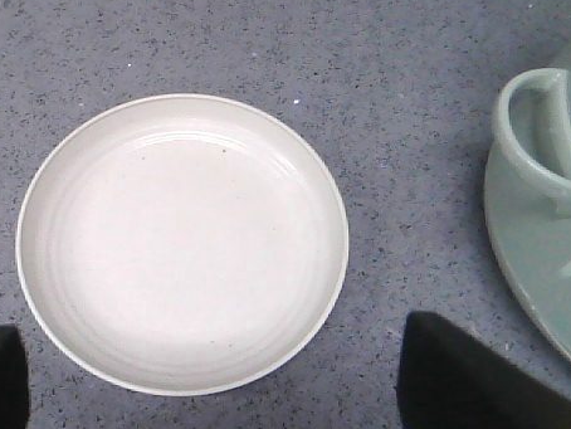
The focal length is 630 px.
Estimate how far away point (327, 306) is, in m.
0.344
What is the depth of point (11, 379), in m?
0.100
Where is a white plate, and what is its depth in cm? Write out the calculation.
Pixel: (182, 244)
Edges: (15, 245), (347, 245)
Apparent size = 347 − 15 = 332 px
Real size ≈ 19.0 cm
Depth = focal length × real size ÷ apparent size = 630 × 19.0 ÷ 332 = 36.1 cm
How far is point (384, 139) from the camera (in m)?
0.434
